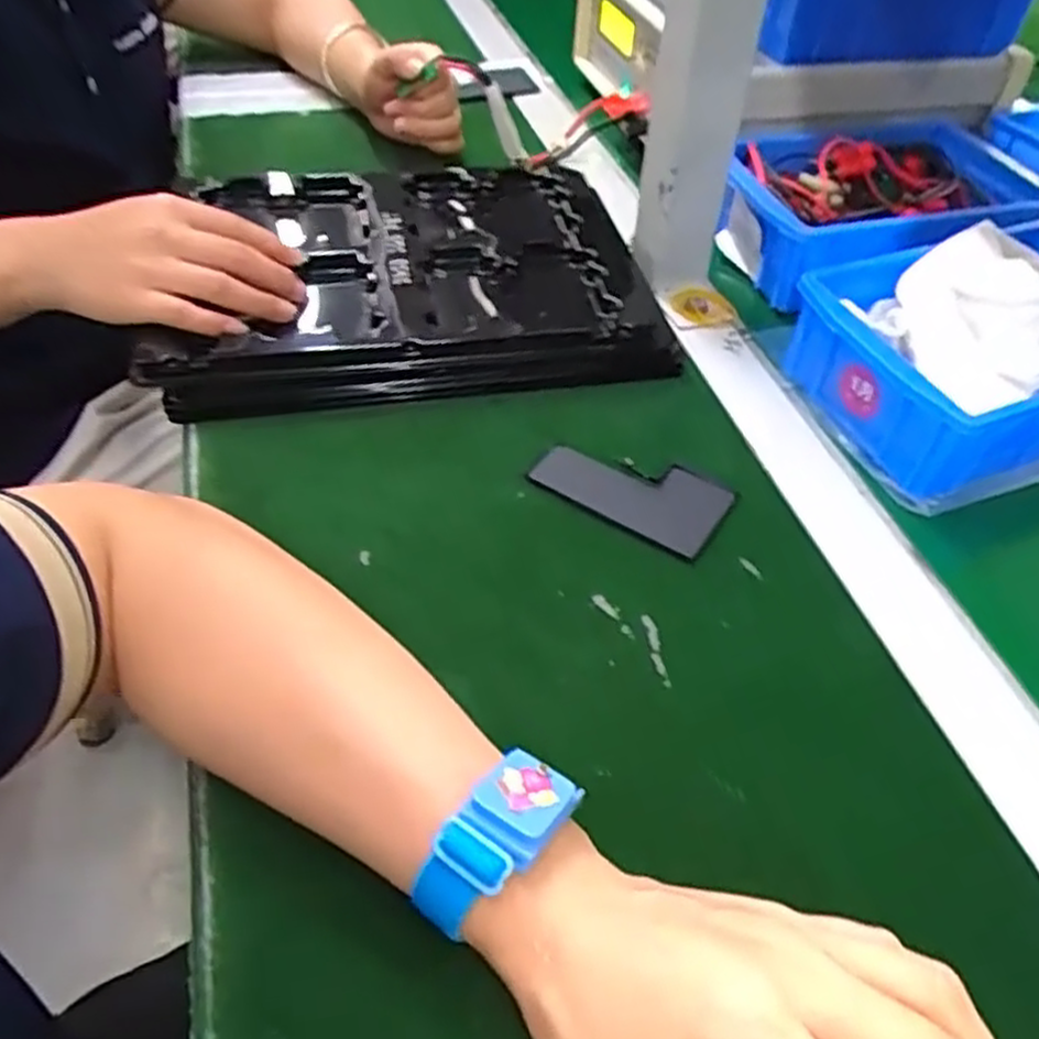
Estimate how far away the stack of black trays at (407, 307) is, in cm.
51.5
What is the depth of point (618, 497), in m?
0.420
